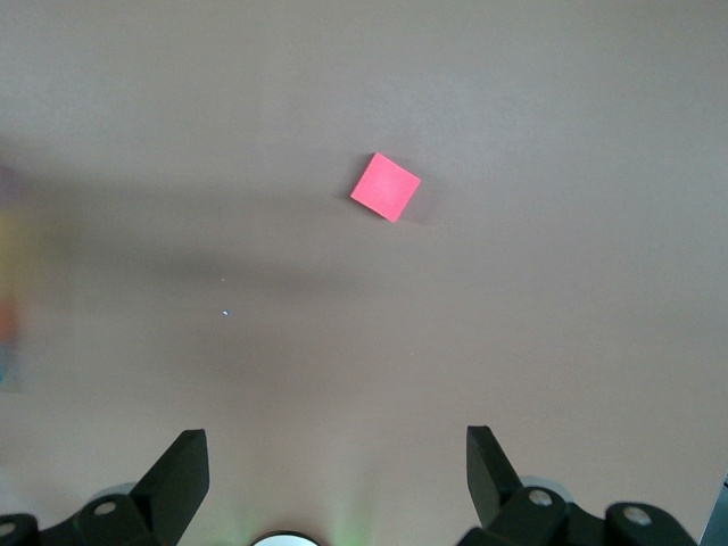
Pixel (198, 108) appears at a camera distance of 21.3 in.
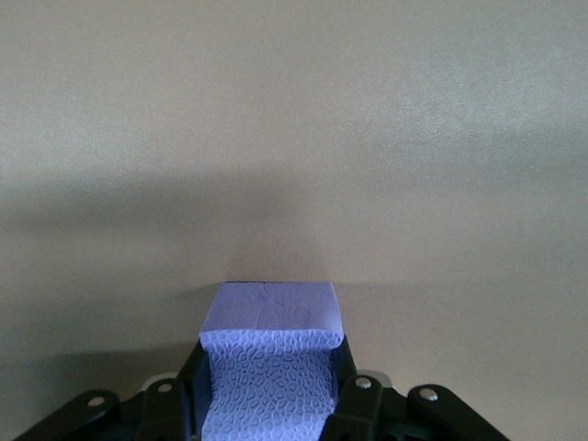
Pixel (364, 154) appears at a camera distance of 7.1 in.
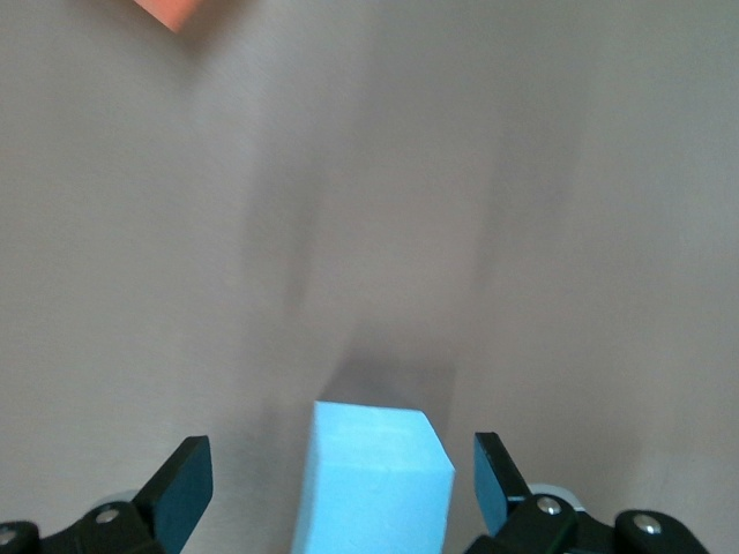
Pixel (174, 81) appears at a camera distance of 8.1 in.
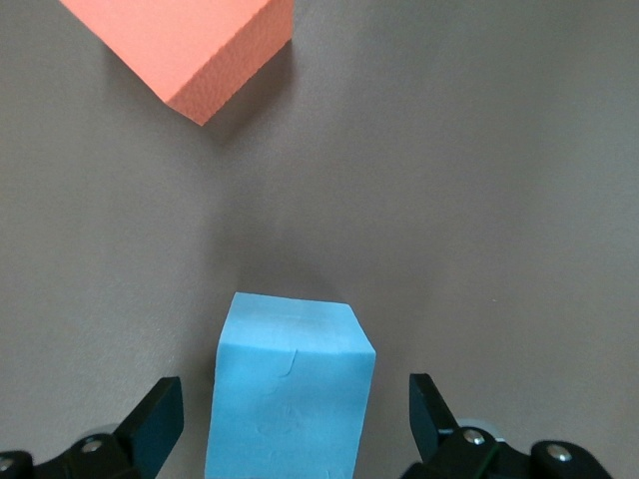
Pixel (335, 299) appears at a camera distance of 8.1 in.
